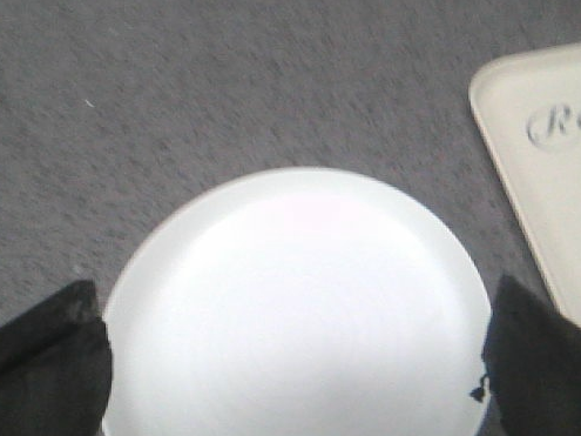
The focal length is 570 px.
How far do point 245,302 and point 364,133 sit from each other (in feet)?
0.426

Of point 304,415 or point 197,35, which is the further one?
point 197,35

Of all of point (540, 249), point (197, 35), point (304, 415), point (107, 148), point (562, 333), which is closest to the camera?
point (562, 333)

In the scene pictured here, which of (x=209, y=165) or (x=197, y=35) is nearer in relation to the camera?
(x=209, y=165)

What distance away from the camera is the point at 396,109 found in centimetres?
36.2

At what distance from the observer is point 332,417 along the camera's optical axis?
26.9 cm

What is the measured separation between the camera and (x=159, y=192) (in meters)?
0.348

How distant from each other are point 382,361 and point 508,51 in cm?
22.8

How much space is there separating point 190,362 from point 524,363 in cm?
21.8

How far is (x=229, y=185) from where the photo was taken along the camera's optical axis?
31.9 centimetres

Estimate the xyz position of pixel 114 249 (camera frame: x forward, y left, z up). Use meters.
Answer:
(0.330, 0.099, -0.018)

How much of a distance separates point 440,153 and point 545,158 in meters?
0.058

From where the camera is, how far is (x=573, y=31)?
380 millimetres

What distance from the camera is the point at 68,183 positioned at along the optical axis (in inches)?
14.15

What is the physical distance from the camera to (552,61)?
356 mm

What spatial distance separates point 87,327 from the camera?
0.320 ft

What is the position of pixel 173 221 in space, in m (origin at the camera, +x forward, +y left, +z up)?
(0.310, 0.063, -0.002)
